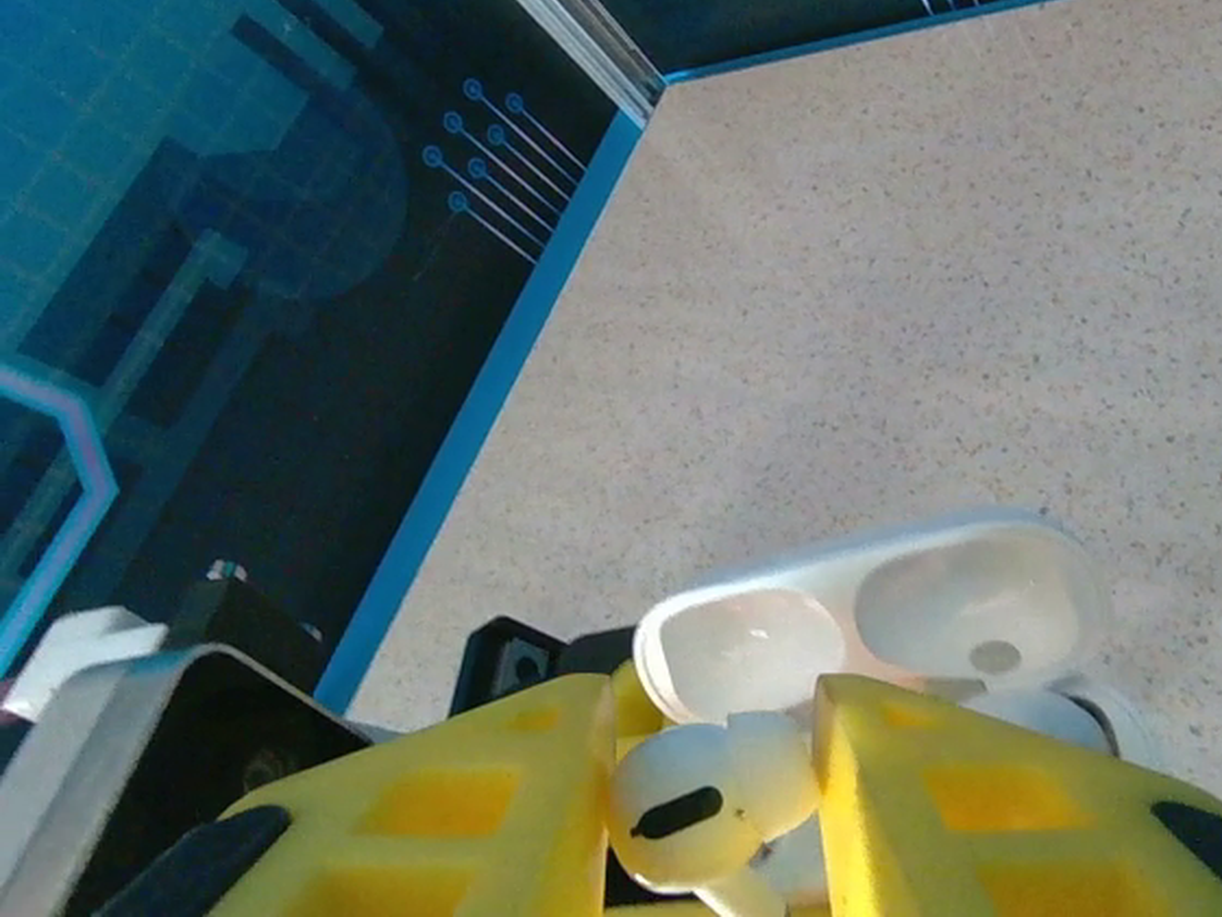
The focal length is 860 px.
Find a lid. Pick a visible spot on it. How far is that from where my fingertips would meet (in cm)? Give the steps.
Where the fingertips would meet: pixel (712, 719), depth: about 9.3 cm
Lid: pixel (985, 595), depth: about 10.1 cm
Ahead = object depth - fingertip depth = 10.1 - 9.3 = 0.8 cm
Right of the fingertips: about 3.3 cm
Down from the fingertips: about -1.2 cm
Total distance = sqrt(ahead^2 + right^2 + down^2) = sqrt(0.8^2 + 3.3^2 + (-1.2)^2) = 3.6 cm
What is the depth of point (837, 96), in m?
0.65
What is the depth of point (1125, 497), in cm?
37.9
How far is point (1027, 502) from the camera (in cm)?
40.6
